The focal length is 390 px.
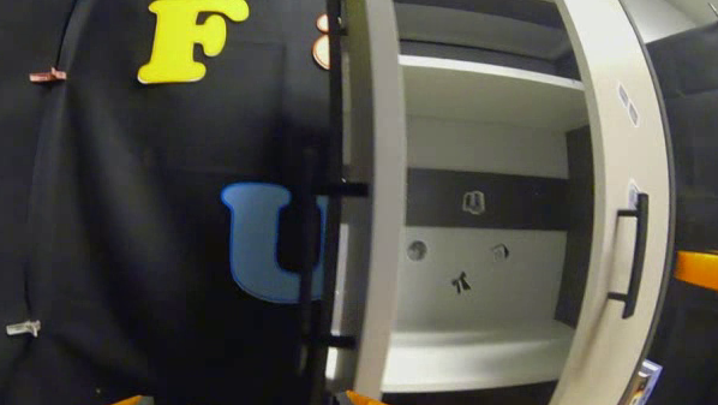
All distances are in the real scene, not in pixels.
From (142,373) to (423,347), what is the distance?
80.5 cm

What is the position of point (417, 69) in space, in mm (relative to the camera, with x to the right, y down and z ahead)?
(94, -213, 522)

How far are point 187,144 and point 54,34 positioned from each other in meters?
0.586

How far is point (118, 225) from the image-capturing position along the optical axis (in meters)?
0.854

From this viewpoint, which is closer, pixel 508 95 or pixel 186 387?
pixel 508 95

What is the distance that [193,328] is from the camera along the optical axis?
91.0 centimetres

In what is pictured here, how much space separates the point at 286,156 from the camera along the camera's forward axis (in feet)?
3.276

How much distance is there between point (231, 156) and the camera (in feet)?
3.186

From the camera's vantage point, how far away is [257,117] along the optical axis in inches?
39.14

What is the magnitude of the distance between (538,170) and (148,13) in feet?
3.891

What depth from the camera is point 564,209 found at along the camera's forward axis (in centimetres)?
77.9

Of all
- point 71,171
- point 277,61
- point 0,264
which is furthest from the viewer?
point 277,61

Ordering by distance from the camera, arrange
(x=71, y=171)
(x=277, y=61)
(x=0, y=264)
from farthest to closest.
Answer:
(x=277, y=61), (x=71, y=171), (x=0, y=264)

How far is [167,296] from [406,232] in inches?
25.60

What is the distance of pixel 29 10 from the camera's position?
61.3 cm

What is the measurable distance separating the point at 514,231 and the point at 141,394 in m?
1.092

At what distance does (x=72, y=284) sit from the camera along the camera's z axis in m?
0.786

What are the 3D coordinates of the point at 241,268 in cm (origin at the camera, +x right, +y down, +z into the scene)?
(-30.2, 19.8, 95.6)

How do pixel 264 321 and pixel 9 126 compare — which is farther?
pixel 264 321

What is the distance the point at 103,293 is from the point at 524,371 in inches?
39.35

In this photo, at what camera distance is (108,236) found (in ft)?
2.775

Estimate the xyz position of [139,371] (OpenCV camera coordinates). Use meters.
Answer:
(-0.587, 0.554, 0.855)

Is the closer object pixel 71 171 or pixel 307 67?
pixel 71 171
